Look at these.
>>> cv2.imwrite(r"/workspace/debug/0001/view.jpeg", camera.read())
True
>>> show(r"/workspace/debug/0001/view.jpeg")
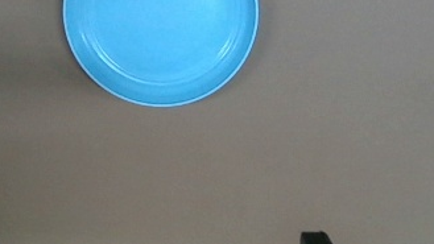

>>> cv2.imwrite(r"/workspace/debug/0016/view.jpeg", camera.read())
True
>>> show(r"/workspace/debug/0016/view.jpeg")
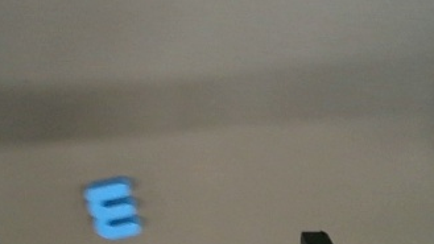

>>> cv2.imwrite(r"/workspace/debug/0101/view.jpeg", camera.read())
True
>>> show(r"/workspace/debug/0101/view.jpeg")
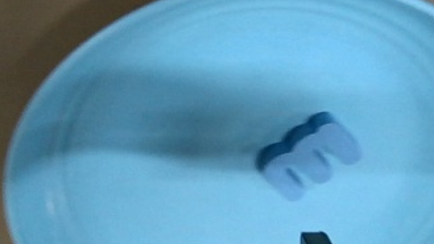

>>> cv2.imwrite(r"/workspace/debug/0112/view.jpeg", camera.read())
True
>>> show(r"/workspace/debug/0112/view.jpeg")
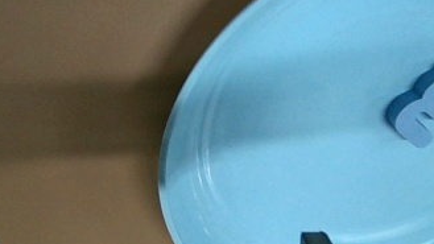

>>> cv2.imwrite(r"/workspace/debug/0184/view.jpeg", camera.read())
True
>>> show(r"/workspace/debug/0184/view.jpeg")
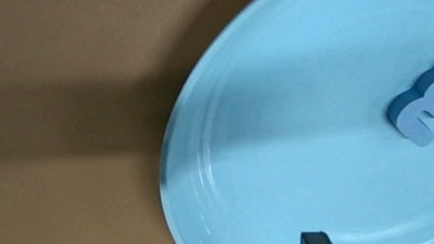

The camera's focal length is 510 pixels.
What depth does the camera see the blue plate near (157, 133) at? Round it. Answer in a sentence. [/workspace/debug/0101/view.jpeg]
The blue plate near (157, 133) appears at a camera distance of 20 centimeters.
